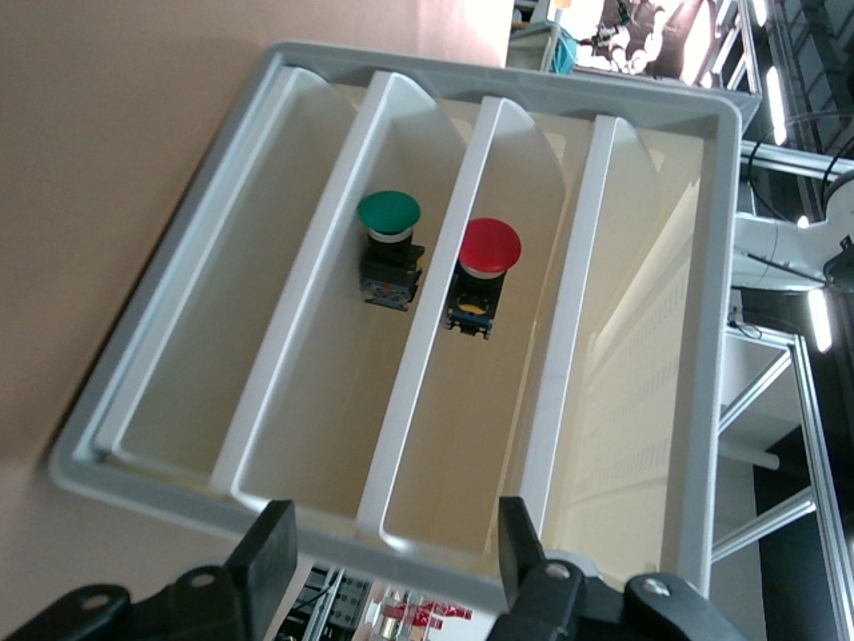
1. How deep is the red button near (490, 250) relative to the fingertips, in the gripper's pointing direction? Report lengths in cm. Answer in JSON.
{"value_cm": 13.9}
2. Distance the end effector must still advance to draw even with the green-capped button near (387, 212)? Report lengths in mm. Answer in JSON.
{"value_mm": 167}
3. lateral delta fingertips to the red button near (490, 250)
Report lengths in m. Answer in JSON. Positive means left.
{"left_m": -0.044}
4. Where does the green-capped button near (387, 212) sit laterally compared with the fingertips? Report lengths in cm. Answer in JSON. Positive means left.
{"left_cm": 1.7}
